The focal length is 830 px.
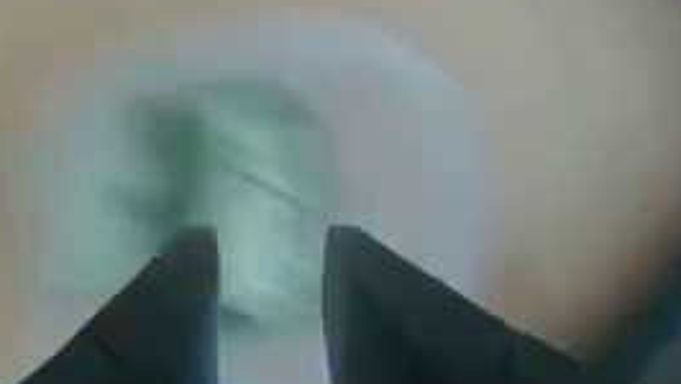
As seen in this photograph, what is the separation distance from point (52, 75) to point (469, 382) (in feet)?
0.439

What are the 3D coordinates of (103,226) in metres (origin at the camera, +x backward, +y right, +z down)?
(-0.187, -0.055, 0.008)

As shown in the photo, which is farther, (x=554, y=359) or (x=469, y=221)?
(x=469, y=221)

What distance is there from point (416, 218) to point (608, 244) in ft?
0.233

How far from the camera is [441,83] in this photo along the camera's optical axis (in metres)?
0.232

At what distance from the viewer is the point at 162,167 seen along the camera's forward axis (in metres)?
0.193

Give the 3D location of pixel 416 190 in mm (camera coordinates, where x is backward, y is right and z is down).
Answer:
(-235, 19, -1)

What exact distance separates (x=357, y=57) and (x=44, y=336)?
0.103 m

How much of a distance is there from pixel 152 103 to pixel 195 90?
12 millimetres

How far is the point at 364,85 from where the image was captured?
0.719 ft

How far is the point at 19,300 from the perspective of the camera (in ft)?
0.587

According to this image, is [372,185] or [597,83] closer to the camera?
[372,185]

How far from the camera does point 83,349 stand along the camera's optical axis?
0.068 meters

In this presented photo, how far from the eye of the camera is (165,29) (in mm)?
187

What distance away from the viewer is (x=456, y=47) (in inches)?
9.07

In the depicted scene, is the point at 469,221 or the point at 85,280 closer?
the point at 85,280

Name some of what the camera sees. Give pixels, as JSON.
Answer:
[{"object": "translucent bin", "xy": [241, 229]}]

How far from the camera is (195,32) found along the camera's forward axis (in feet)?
0.626
